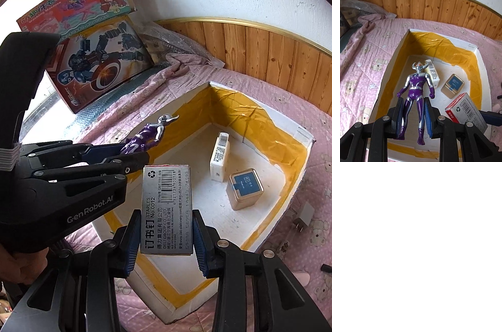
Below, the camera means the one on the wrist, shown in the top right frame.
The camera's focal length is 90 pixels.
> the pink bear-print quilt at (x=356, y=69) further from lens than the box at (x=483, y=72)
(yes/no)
Yes
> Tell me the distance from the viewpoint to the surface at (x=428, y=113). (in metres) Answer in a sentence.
The distance from the camera to the surface at (x=428, y=113) is 0.091 metres.
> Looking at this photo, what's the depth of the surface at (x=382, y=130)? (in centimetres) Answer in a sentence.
From the lens, the surface at (x=382, y=130) is about 6.2 centimetres away.
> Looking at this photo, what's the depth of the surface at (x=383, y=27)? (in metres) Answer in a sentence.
The surface at (x=383, y=27) sits 0.430 metres from the camera.
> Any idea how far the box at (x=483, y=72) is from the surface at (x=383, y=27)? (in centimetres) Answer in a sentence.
Going straight from the box at (x=483, y=72) to the surface at (x=383, y=27) covers 51.1 centimetres.
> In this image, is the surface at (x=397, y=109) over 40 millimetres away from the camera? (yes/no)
Yes
